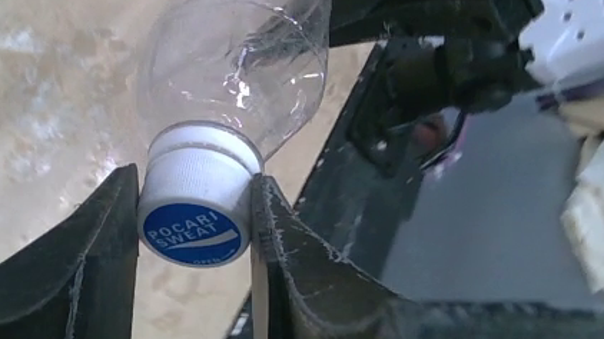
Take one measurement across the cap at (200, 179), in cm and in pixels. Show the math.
Physical size ~ 3.6 cm
Endpoints: (186, 265), (211, 122)
Size in the image = sqrt((211 - 186)**2 + (265 - 122)**2) = 145 px
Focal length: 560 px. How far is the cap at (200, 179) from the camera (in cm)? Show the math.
Depth = focal length * physical size / size in the image = 560 * 3.6 / 145 = 13.9 cm
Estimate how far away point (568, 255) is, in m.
0.743
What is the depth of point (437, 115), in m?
0.583
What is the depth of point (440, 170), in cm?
59.9
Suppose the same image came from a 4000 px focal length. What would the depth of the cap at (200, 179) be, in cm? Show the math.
Depth = focal length * physical size / size in the image = 4000 * 3.6 / 145 = 99.3 cm
